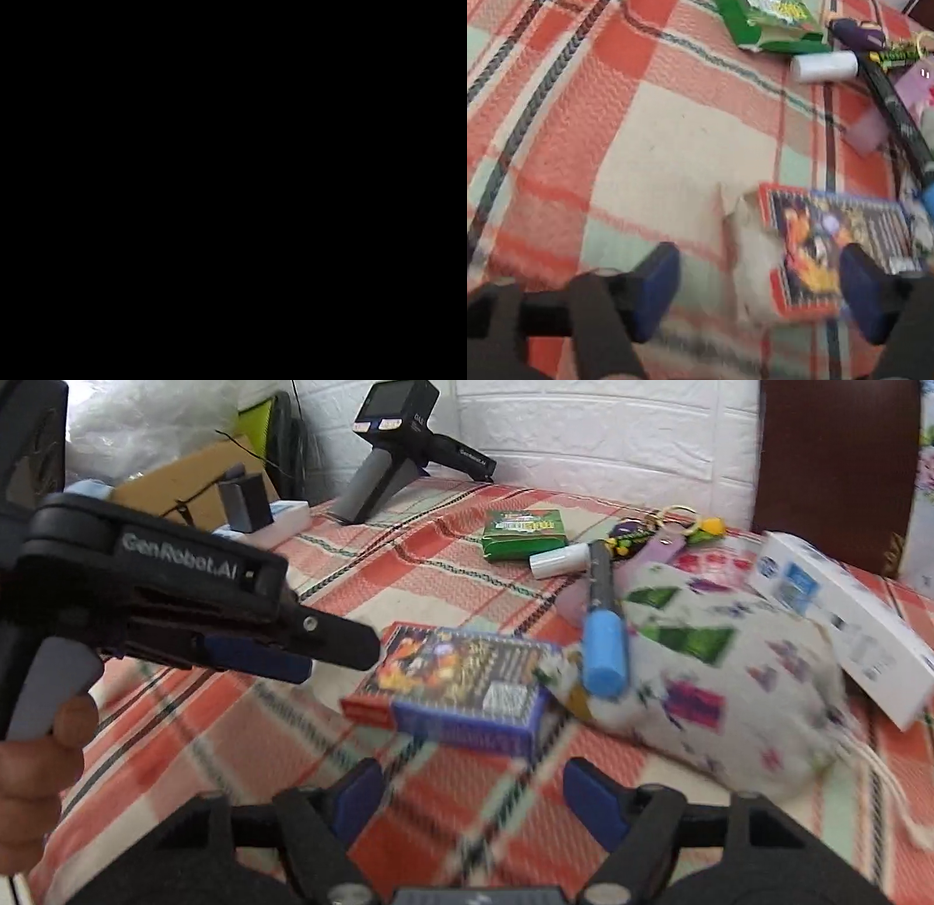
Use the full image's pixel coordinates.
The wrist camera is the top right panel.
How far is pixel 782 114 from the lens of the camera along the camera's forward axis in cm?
25.0

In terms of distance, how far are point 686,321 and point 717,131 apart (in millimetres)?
97

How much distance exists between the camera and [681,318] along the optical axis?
0.164 meters

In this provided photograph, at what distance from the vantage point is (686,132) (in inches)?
8.50

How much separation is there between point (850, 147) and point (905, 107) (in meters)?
0.051

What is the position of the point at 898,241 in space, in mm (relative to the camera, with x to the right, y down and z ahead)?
(92, 26, 204)

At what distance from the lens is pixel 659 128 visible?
0.693 ft

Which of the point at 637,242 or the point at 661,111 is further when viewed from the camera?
the point at 661,111

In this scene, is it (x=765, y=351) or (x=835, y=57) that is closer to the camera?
(x=765, y=351)

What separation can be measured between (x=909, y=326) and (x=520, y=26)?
0.733ft

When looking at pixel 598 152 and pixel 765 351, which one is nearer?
pixel 765 351

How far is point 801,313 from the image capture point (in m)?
0.166

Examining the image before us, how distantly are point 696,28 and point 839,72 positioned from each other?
92 millimetres

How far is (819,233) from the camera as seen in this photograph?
0.622 ft

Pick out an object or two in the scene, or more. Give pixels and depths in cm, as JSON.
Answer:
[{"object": "green box", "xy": [766, 11], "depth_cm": 26.8}, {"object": "colourful card box", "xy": [824, 239], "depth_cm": 18.8}, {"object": "white tube", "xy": [824, 66], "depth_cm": 26.8}]

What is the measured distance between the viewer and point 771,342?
0.172 metres

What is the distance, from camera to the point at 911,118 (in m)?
0.245

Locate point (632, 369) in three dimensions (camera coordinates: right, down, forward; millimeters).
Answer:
(-11, 28, 70)
